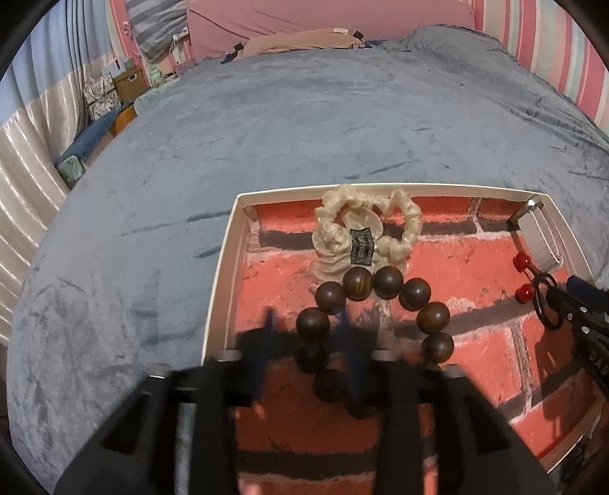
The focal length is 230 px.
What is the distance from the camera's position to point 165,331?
0.144m

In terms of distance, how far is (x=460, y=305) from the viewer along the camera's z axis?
0.445 ft

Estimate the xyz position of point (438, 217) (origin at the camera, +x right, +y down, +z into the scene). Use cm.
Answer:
(11.7, -2.8, 18.1)

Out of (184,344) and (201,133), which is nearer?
(184,344)

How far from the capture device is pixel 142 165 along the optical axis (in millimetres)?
298

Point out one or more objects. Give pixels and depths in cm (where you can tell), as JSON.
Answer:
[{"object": "grey-blue bed cover", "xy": [304, 122], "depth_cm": 30.5}, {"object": "cream scrunchie", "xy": [363, 223], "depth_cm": 15.9}, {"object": "pink pillow", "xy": [327, 15]}, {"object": "dark wooden bead bracelet", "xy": [385, 281]}, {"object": "shallow white tray", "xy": [223, 262], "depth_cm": 13.9}, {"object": "beige cloth", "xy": [297, 39]}]

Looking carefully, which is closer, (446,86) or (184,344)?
(184,344)

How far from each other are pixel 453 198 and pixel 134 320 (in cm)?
28.8

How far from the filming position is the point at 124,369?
0.407 ft

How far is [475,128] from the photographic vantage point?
28.7 cm

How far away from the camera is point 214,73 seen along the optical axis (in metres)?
0.671

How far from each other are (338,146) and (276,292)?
19.3 cm

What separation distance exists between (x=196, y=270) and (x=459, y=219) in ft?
0.758

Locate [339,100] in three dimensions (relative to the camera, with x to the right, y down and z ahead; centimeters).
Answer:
(6.0, -26.0, 34.7)

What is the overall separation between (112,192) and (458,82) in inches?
37.09

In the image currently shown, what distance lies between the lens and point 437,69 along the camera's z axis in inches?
22.92

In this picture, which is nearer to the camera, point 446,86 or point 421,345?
point 421,345

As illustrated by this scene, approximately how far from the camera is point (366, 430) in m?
0.099
